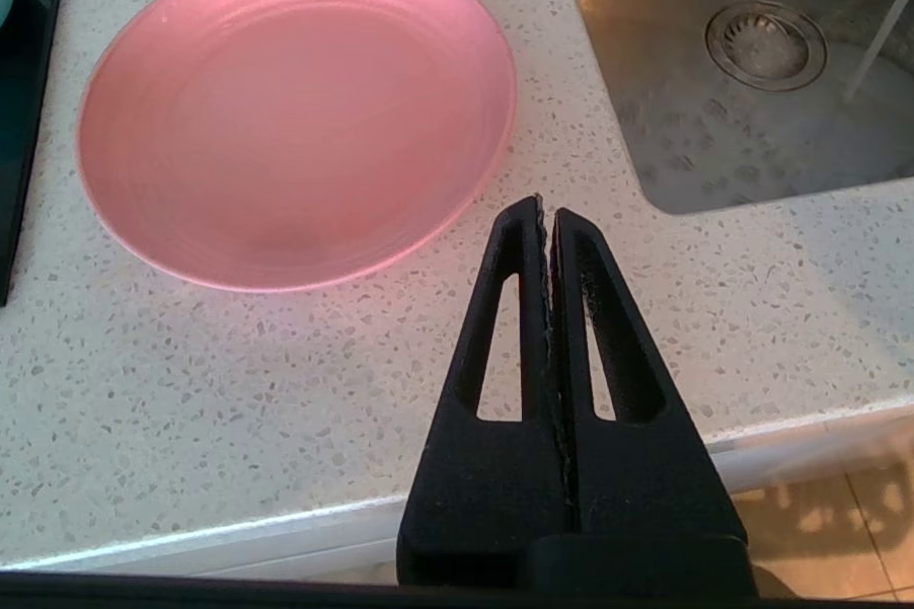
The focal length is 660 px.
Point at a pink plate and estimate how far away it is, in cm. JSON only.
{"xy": [296, 119], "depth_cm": 34.4}
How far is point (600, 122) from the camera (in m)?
0.339
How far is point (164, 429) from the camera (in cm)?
26.8
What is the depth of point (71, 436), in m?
0.267
